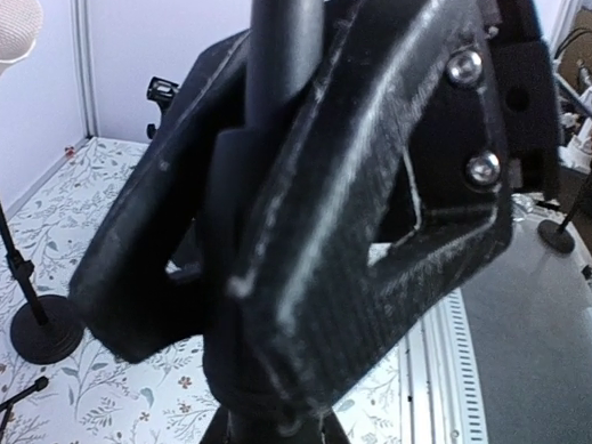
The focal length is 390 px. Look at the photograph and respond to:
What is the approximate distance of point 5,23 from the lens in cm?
16.9

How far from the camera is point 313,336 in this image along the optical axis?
0.042 meters

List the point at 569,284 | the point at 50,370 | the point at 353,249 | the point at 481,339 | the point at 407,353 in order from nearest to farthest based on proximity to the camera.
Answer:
the point at 353,249
the point at 50,370
the point at 407,353
the point at 481,339
the point at 569,284

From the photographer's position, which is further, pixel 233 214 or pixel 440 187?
pixel 440 187

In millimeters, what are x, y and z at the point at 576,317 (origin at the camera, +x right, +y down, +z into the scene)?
(562, 188, 625)

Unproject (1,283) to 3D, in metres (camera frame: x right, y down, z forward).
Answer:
(-0.459, 0.097, 0.483)

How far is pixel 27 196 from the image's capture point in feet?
2.143

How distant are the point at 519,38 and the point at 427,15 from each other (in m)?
0.044

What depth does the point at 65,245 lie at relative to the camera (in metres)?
0.572

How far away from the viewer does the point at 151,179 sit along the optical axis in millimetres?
60

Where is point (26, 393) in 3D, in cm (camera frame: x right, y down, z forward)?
(-32.2, 20.8, 36.0)

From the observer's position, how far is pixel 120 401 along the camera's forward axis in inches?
15.74

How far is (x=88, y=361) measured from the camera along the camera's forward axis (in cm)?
43.0

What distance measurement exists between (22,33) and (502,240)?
27.1 cm

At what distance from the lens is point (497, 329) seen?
58.1 centimetres

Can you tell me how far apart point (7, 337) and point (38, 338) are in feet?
0.204

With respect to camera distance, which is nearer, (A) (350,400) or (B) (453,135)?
(B) (453,135)

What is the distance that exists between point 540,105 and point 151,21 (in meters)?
0.845

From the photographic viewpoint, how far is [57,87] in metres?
0.717

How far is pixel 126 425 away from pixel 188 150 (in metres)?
0.437

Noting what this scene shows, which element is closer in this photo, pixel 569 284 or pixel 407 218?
pixel 407 218

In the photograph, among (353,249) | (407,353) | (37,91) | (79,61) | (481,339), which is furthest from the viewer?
(79,61)

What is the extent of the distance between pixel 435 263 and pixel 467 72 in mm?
40
